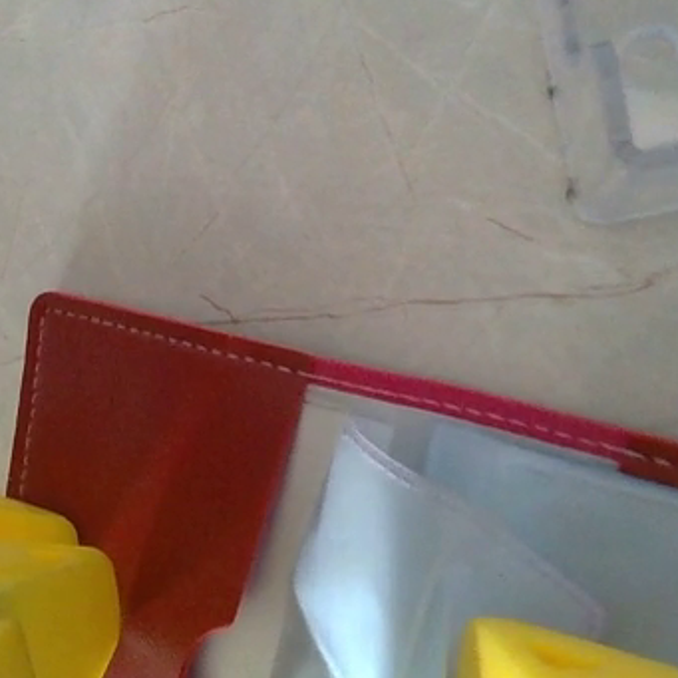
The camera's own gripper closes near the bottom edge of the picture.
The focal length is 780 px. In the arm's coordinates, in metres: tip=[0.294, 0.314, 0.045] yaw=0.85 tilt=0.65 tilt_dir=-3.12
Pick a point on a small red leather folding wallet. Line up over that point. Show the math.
Small red leather folding wallet: at (187, 444)
Where the gripper would land: (326, 597)
Error right in the image ≈ -0.025 m
Error up in the image ≈ 0.022 m
Image right, in the arm's axes = (cos(yaw), sin(yaw)) = (cos(0.85), sin(0.85)) = (0.660, 0.751)
Image up, in the arm's axes = (-sin(yaw), cos(yaw)) = (-0.751, 0.660)
Move = error right × image right + error up × image up = -0.025 × (0.660, 0.751) + 0.022 × (-0.751, 0.660) = (-0.033, -0.004) m
Goal = tip + move = (0.294, 0.314) + (-0.033, -0.004) = (0.261, 0.310) m
Length of the move = √((-0.033)² + (-0.004)²) = 0.033 m
Lined up before moving (within 0.02 m)? 0.033 ≥ 0.02, so no
